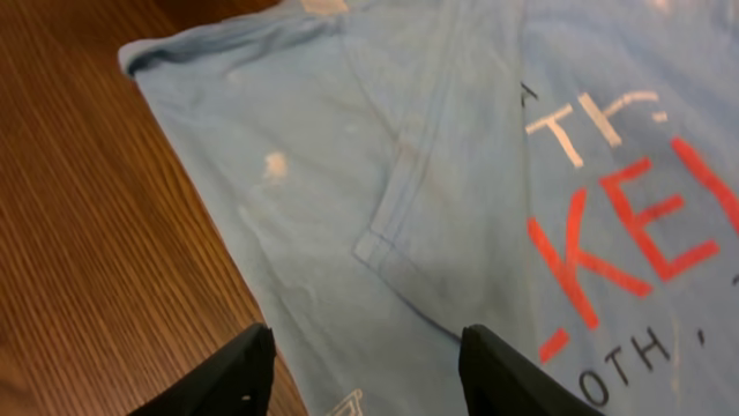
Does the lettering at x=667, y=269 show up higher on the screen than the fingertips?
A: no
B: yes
B
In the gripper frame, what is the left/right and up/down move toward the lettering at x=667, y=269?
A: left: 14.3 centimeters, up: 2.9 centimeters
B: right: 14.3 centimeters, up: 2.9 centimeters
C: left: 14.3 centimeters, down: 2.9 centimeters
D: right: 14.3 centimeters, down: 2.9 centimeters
D
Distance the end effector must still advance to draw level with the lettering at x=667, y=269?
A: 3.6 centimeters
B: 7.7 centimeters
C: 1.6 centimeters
B
